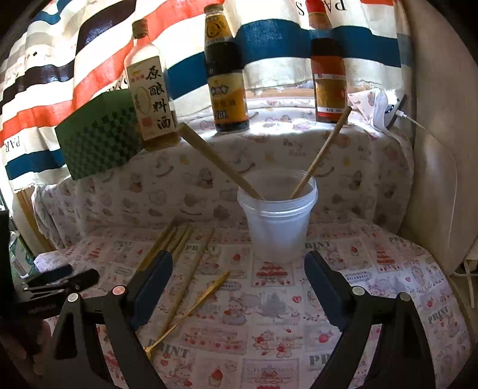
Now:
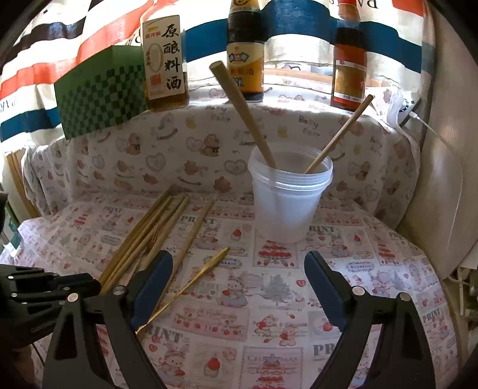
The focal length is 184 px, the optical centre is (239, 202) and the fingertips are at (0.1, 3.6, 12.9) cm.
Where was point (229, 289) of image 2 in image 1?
[230, 309]
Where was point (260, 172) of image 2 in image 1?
[247, 203]
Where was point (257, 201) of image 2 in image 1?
[250, 228]
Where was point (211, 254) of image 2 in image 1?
[213, 278]
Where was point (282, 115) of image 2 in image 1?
[266, 141]
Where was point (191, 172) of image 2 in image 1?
[190, 204]
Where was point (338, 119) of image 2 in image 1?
[323, 135]
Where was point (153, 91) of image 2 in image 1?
[146, 132]
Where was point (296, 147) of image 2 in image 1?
[283, 170]
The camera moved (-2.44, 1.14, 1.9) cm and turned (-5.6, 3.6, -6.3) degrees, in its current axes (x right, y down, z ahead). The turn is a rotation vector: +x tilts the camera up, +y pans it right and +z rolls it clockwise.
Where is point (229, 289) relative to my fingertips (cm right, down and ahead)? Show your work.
Same point in image 1: (230, 309)
Lens distortion: too large to triangulate
Depth by eye: about 17.6 cm
Right of the camera: about -1.0 cm
Down from the camera: about 9.1 cm
From the fingertips = (right, down, depth) - fingertips = (-1.0, 9.1, 17.6) - (0.1, 3.6, 12.9) = (-1.1, 5.5, 4.7) cm
Would the fingertips close on that exact spot? no
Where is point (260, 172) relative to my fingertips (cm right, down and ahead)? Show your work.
Same point in image 1: (247, 203)
Lens distortion: small
With the camera's turn undone = (247, 203) rotated by (5.6, -3.6, 6.3) degrees = (236, 185)
Shift in x = 236 - 260 = -24 px
Pixels from centre = 236 - 239 = -3 px
Depth = (focal length * move right - pixels from centre * move ahead) / shift = (184 * (-2.44) - (-3) * 1.9) / (-24) = (-448.96 - (-5.7)) / (-24) = -443.26 / (-24) = 18.5 cm
Right of the camera = (x - centre x) * depth / focal length = (260 - 239) * 18.5 / 184 = 2.1 cm
Down from the camera = (y - centre y) * depth / focal length = (172 - 202) * 18.5 / 184 = -3.0 cm
From the fingertips = (right, down, depth) - fingertips = (2.1, -3.0, 18.5) - (0.1, 3.6, 12.9) = (2.0, -6.6, 5.6) cm
Would the fingertips close on that exact spot? no
